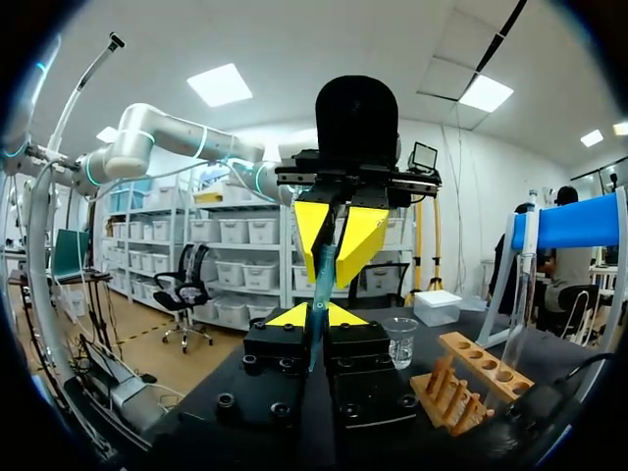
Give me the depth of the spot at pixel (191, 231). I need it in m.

about 1.93m

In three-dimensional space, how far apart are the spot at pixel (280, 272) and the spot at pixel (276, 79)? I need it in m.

about 2.01m

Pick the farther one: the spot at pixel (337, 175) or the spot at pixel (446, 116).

the spot at pixel (446, 116)

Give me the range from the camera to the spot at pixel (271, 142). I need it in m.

about 2.49m

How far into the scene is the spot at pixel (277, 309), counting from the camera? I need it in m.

about 0.64m

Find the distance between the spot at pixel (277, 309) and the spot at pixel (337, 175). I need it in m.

about 0.59m

